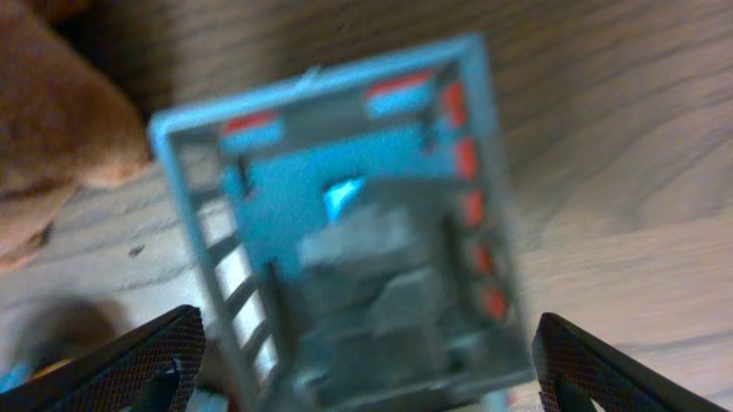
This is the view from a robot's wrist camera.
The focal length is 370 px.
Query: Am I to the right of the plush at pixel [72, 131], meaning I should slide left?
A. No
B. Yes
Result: B. Yes
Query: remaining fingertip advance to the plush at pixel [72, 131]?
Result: 14 mm
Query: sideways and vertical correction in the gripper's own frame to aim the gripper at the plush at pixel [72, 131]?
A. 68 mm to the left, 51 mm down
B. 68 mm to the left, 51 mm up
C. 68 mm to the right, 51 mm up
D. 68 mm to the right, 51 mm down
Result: B. 68 mm to the left, 51 mm up
